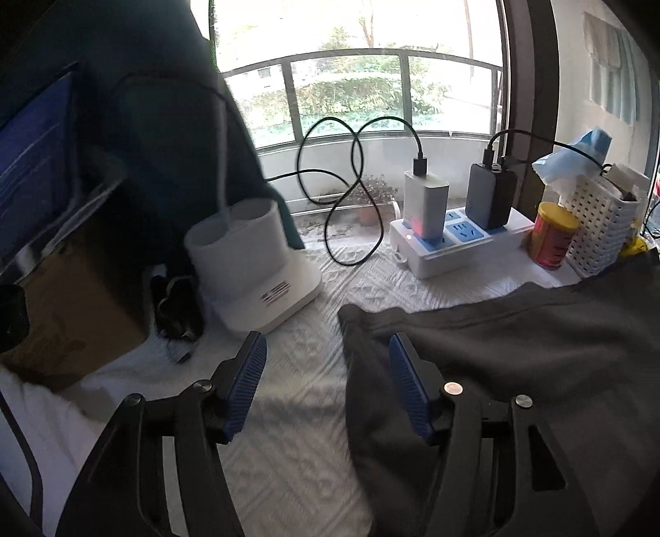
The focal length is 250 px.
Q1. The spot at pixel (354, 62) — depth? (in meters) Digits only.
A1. 1.186

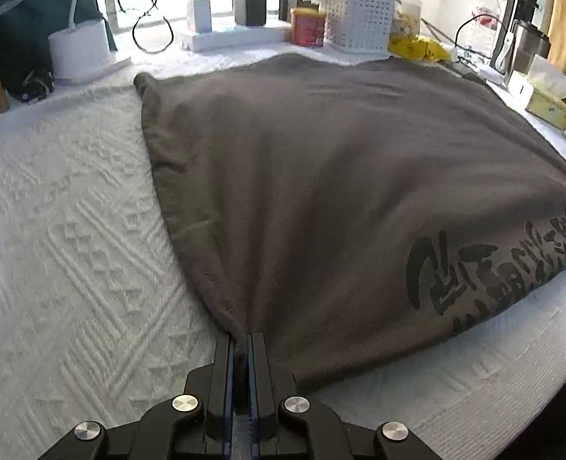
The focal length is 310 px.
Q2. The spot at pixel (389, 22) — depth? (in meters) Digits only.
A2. 0.415

